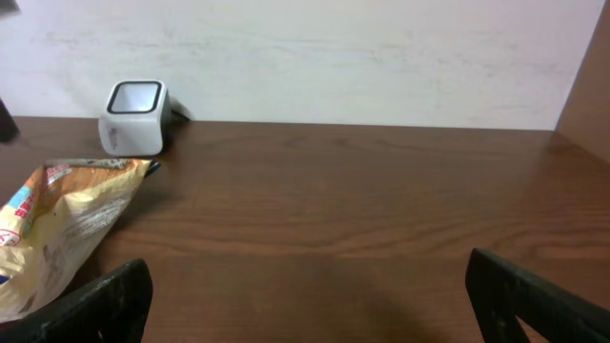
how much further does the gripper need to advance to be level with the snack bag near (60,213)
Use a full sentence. The along-axis distance from the fingertips to the snack bag near (60,213) works out to 15 centimetres.
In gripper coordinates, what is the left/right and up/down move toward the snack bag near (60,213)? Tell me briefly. Move the gripper 21 centimetres left and 7 centimetres down.
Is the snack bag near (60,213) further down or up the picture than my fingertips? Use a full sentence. The snack bag near (60,213) is further up in the picture.
